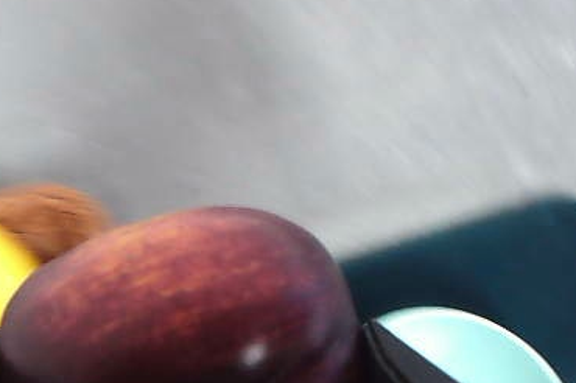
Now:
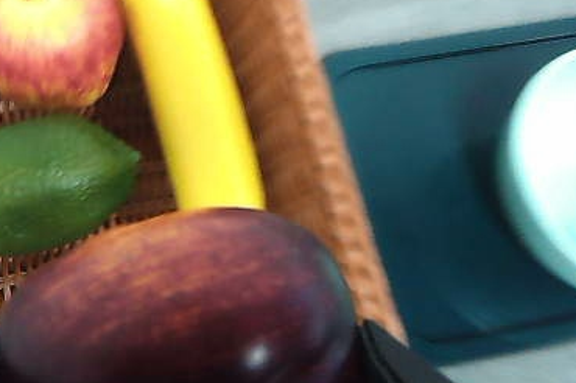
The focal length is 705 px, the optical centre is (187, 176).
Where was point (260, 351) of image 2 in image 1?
moved
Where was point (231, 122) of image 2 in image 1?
out of view
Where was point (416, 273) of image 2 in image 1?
out of view
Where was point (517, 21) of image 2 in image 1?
[355, 246]
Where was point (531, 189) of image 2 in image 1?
out of view
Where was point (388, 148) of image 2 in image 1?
out of view
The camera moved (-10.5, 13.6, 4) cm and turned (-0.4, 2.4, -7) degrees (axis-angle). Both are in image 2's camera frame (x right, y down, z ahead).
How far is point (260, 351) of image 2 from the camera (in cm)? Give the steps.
Same point in image 1: it moved, so can't triangulate
Estimated depth ≈ 9.5 cm
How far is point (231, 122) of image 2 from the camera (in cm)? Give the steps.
Same point in image 1: out of view, so can't triangulate
Estimated depth ≈ 30.9 cm
